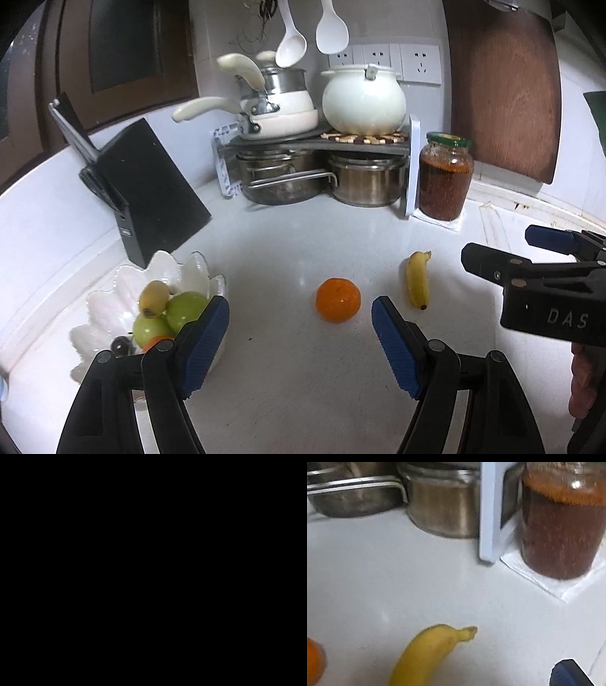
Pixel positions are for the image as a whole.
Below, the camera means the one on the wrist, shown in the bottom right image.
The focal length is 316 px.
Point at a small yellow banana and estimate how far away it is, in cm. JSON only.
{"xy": [423, 666], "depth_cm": 22.8}
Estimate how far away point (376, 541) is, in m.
0.41
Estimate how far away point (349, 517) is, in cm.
46.8
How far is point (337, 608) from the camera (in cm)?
31.3
